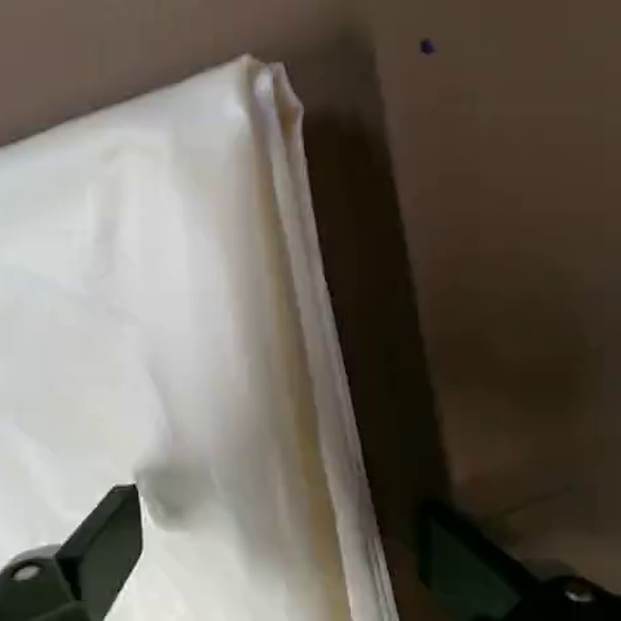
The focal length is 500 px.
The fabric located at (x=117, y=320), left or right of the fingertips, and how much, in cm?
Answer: 4.4 centimeters to the left
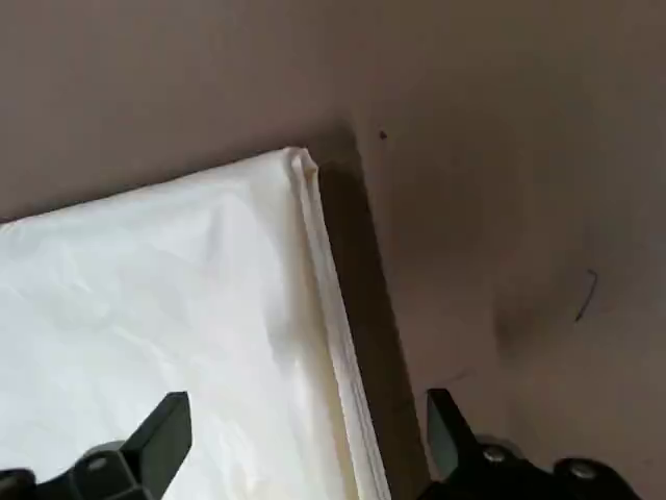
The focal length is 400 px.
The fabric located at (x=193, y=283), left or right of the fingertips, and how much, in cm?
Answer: 6.1 centimeters to the left
